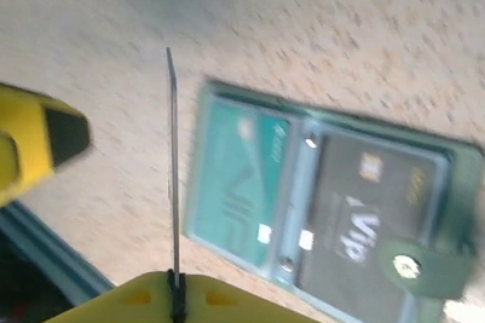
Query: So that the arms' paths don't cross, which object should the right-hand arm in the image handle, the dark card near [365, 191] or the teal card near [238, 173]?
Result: The dark card
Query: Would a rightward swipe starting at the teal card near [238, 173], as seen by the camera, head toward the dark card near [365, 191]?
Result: Yes
